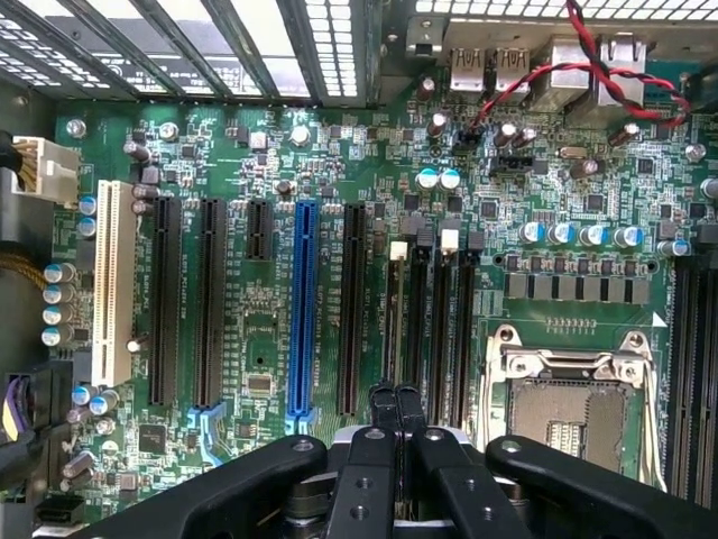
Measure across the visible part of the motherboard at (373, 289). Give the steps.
Physical size: about 26.7 cm
Edges: (54, 309), (674, 271)
Apparent size = sqrt((674 - 54)^2 + (309 - 271)^2) = 621 px
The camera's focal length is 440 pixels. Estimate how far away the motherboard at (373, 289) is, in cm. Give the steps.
Depth = focal length * physical size / apparent size = 440 * 26.7 / 621 = 18.9 cm
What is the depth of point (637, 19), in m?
0.150
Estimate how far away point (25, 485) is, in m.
0.172
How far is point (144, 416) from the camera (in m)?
0.196
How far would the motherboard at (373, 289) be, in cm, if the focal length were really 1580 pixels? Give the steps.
Depth = focal length * physical size / apparent size = 1580 * 26.7 / 621 = 67.9 cm
